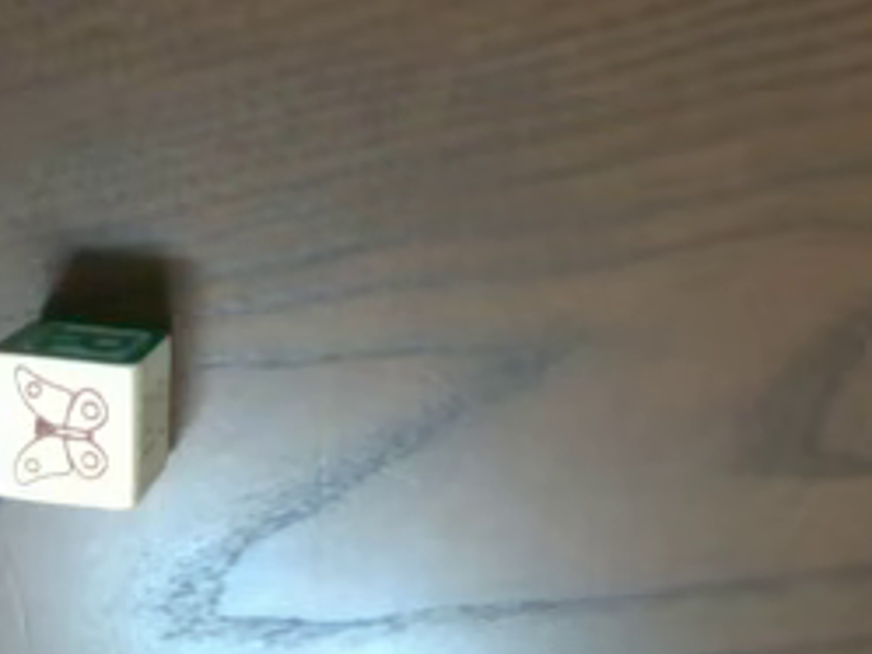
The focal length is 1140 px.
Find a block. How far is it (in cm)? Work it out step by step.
Location: (78, 372)
Edge pixels: (78, 323), (78, 505)
Apparent span = 505 - 323 = 182 px
True span ≈ 3.8 cm
Depth = focal length * true span / apparent span = 1140 * 3.8 / 182 = 23.8 cm
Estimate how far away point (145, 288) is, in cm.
24.3
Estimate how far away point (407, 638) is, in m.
0.27
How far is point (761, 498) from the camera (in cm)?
25.3
